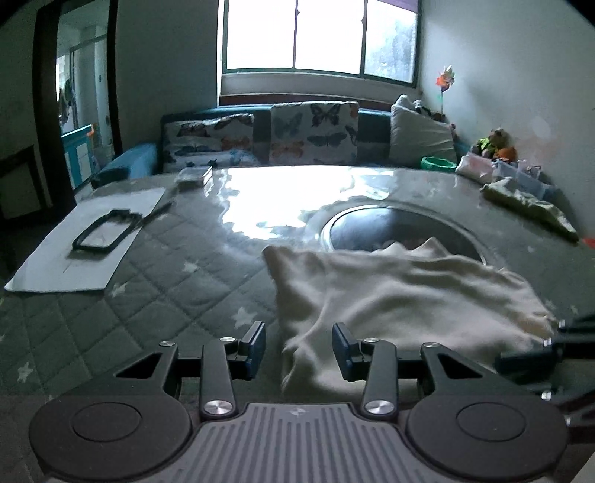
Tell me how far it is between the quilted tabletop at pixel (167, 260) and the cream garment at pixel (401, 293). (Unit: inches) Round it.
Roughly 10 in in a straight line.
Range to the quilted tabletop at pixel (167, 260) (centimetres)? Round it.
Around 30 cm.
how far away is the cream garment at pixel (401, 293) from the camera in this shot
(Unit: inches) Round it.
It's 9 in away.
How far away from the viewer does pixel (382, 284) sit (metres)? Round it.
Approximately 0.24 m.
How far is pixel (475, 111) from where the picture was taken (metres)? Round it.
Pixel (475, 111) sits about 1.72 m away.
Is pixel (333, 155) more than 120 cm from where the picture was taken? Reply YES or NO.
YES.
